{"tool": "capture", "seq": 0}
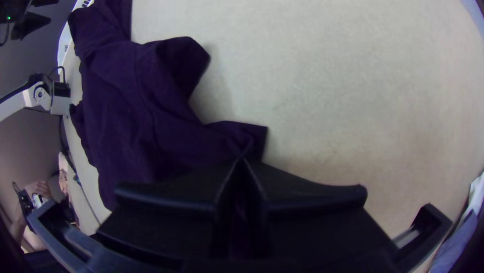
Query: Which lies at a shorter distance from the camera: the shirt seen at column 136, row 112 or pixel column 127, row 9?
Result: the shirt seen at column 136, row 112
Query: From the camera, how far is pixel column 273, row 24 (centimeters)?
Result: about 12.3 centimetres
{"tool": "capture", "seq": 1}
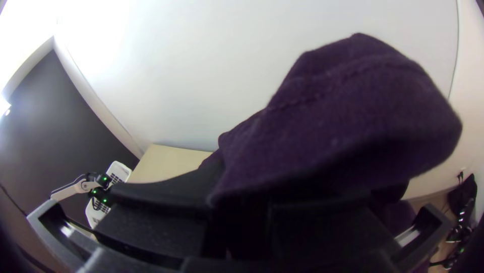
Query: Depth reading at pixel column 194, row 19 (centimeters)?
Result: about 39.2 centimetres
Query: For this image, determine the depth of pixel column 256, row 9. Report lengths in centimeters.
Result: about 32.8 centimetres
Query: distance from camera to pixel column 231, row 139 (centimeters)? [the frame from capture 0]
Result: about 11.8 centimetres
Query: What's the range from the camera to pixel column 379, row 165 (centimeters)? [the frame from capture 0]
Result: about 9.4 centimetres
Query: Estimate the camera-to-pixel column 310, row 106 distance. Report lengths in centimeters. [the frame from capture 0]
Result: about 11.3 centimetres
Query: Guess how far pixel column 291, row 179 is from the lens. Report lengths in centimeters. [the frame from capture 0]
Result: about 6.0 centimetres
